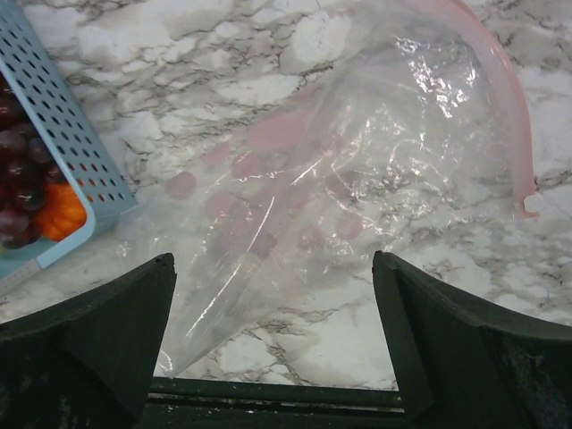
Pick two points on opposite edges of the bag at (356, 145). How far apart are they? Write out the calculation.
Physical span: about 36.9 cm
Edges: (121, 250), (515, 75)
Span in the image = sqrt((515 - 121)^2 + (250 - 75)^2) = 431 px
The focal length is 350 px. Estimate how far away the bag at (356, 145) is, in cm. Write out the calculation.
Depth = focal length * physical span / span in the image = 350 * 36.9 / 431 = 30.0 cm
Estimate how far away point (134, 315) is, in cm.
11.0
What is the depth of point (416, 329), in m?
0.103
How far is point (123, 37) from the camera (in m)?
0.331
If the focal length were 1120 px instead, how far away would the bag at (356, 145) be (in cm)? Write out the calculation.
Depth = focal length * physical span / span in the image = 1120 * 36.9 / 431 = 95.9 cm
